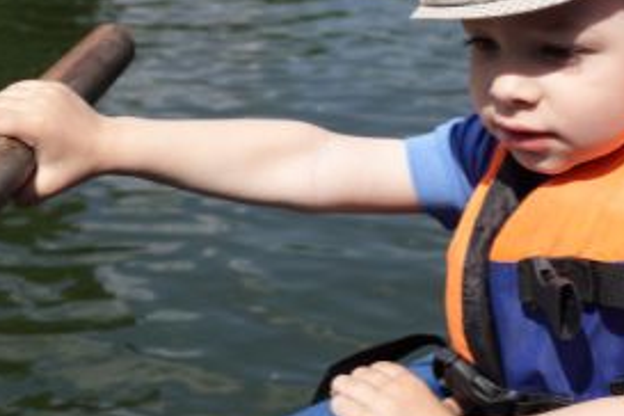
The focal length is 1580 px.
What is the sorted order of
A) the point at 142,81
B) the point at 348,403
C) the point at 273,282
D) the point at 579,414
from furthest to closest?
1. the point at 142,81
2. the point at 273,282
3. the point at 348,403
4. the point at 579,414

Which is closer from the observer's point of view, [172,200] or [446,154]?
[446,154]

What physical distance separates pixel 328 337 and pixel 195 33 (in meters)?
4.00

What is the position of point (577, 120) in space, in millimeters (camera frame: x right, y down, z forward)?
(316, -105, 1867)

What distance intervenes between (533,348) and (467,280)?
0.43ft

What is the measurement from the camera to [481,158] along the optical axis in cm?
225

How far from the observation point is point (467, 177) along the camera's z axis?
2270 mm

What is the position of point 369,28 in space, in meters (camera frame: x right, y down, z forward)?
(0.31, -0.97, 8.53)

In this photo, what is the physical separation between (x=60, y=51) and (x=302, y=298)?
3.63m

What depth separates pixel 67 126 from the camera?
2.20m

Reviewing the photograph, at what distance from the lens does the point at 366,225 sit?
5.53 meters

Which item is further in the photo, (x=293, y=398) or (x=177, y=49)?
(x=177, y=49)

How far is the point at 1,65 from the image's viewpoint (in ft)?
25.6

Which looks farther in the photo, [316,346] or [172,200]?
[172,200]

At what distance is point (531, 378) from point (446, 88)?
535cm

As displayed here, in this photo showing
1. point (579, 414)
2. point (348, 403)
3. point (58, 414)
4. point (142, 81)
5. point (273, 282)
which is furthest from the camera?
point (142, 81)

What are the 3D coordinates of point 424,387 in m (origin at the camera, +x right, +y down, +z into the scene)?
(0.16, 0.25, 2.21)

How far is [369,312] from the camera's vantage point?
4919mm

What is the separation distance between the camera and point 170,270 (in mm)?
5207

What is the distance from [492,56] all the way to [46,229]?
151 inches

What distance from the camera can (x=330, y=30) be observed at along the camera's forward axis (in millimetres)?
8484

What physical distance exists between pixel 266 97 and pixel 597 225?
532 centimetres

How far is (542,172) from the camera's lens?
6.53 ft
